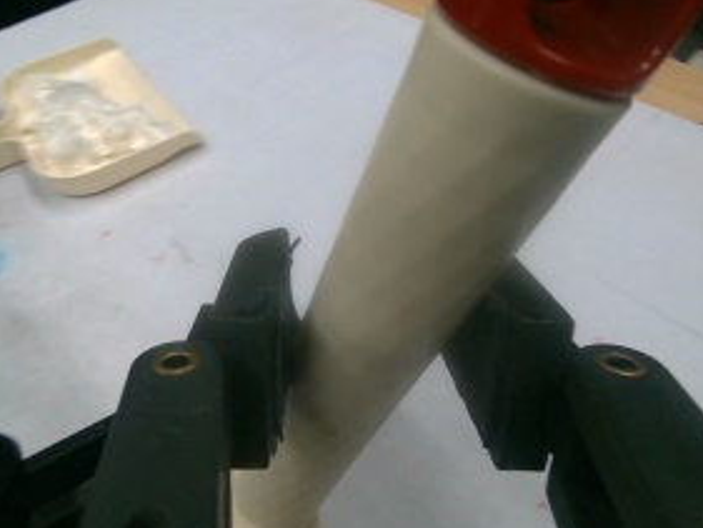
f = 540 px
what is distance of the surface at (379, 123) to the camera
[centimetres] A rough figure will do. Format: JSON Answer: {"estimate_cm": 37}
Measure the surface at (146, 163) to the surface at (56, 103), straight line. [centimetres] A rough figure will do. Format: JSON Answer: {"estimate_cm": 8}
What's the range from the camera to the surface at (409, 511)? [centimetres] A rough figure will do. Format: JSON Answer: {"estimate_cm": 20}
What is the true 3D distance from the surface at (213, 31) to the surface at (178, 88)? [centimetres] A rough figure will do. Format: JSON Answer: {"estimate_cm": 9}
Looking at this photo, what's the depth of the surface at (178, 88)? [centimetres] A rough figure will do. Format: JSON Answer: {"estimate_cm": 41}
If I'm looking through this camera, how far away is the surface at (213, 31)? [centimetres] A rough figure will do. Format: JSON Answer: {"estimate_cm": 47}
